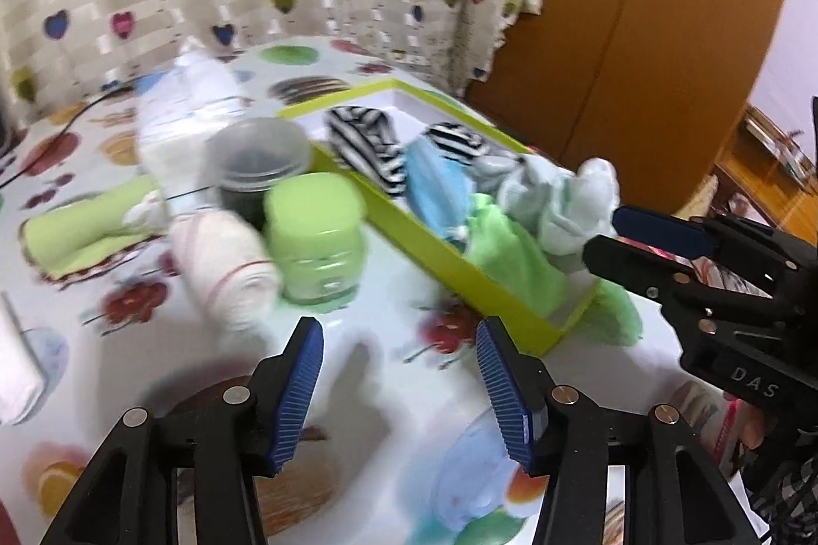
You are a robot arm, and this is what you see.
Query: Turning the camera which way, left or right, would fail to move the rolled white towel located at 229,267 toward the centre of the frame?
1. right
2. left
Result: 1. right
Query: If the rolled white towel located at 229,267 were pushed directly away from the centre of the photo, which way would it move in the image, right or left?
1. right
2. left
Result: 2. left
